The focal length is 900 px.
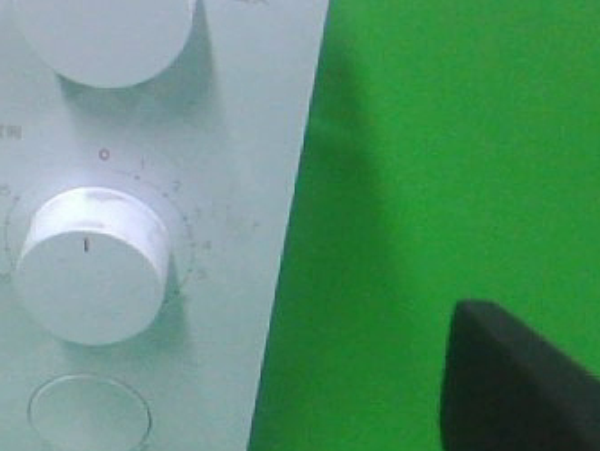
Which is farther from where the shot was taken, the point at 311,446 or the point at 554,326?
the point at 554,326

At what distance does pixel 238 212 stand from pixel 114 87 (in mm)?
53

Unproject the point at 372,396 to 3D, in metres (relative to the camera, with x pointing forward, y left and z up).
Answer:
(0.337, -0.025, -0.060)

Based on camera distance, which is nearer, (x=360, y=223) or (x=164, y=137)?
(x=164, y=137)

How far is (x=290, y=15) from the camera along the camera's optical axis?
7.62 inches

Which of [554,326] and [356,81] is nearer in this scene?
[554,326]

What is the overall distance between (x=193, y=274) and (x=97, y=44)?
7.6 cm

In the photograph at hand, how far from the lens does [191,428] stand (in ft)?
0.878

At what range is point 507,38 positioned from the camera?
63.4 cm

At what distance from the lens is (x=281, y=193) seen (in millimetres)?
221

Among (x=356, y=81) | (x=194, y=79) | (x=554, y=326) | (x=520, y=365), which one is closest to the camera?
(x=520, y=365)

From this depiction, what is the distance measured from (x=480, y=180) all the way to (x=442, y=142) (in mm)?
36

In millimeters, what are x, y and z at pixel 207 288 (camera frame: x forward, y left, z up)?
(237, 24, -16)

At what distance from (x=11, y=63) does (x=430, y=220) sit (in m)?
0.275

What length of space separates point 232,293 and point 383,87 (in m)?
0.329

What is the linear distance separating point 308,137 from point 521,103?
5.97 inches

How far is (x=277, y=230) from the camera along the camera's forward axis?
8.97 inches

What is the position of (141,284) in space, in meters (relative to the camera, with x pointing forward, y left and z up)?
(0.214, 0.038, -0.014)

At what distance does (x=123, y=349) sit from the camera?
0.812 feet

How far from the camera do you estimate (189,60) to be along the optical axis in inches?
7.75

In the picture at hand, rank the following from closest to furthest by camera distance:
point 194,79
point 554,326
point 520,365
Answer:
point 520,365, point 194,79, point 554,326

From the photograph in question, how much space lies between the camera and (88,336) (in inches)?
8.80

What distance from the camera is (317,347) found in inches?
13.85
